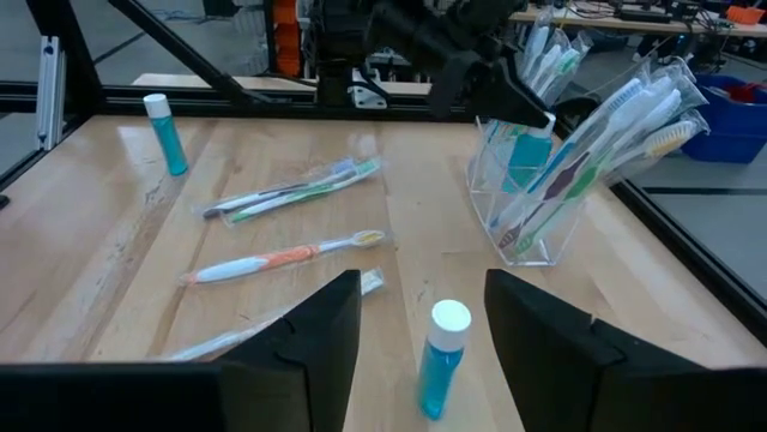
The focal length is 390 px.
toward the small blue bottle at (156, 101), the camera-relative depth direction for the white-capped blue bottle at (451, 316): farther
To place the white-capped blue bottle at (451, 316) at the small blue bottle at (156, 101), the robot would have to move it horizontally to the left in the image.
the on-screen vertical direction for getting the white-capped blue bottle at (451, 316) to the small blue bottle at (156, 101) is up
